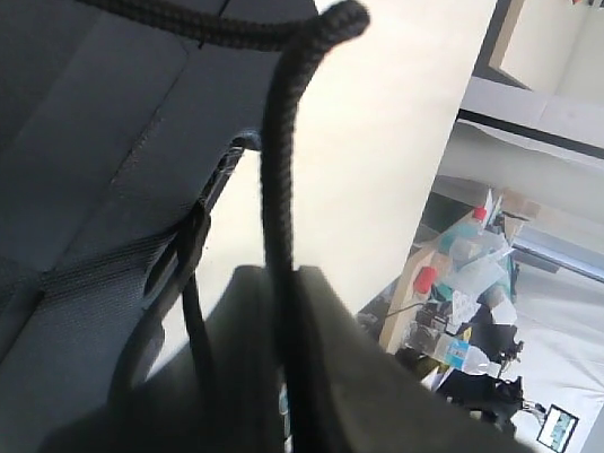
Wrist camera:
Q1. Depth check: which is nearer the camera, the surface at (160, 103) or the surface at (401, 220)?
A1. the surface at (160, 103)

Q2. What is the depth value of the surface at (572, 328)?
A2. 405.2 centimeters

Q3. I'm trying to tell which is farther from the camera, the surface at (542, 130) or the surface at (476, 150).
A3. the surface at (476, 150)

Q4. Please estimate how far the surface at (160, 103) lies from the surface at (476, 150).
A4. 246.3 centimeters

Q5. Which is the closer of the two, the surface at (410, 314) or the surface at (495, 95)?
A5. the surface at (495, 95)

Q6. Between the surface at (495, 95) and the surface at (542, 130), what's the distance?
A6. 10.8 centimeters

